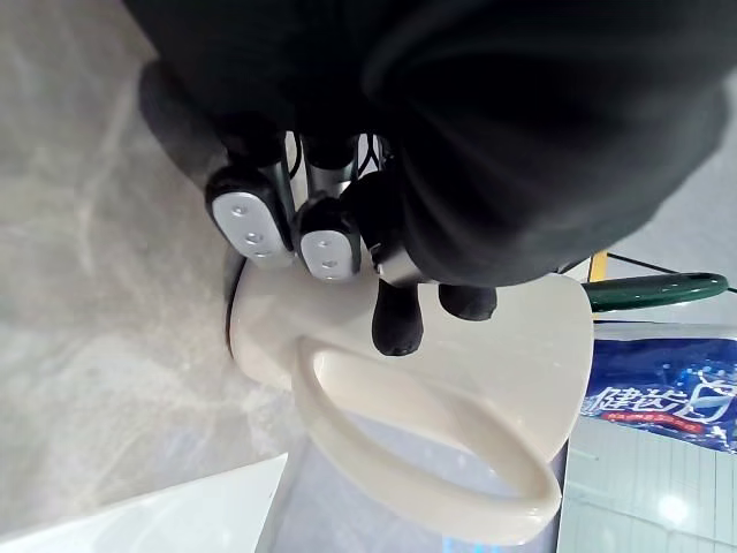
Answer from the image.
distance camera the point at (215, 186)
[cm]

It's roughly 8.3 cm from the lens.

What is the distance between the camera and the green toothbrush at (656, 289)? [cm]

19.2 cm.

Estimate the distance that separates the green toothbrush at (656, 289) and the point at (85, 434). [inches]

Somewhere around 10.7 in.

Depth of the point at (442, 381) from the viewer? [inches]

5.8 in or so.

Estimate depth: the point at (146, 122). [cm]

10.7 cm.

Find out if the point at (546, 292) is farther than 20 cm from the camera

no

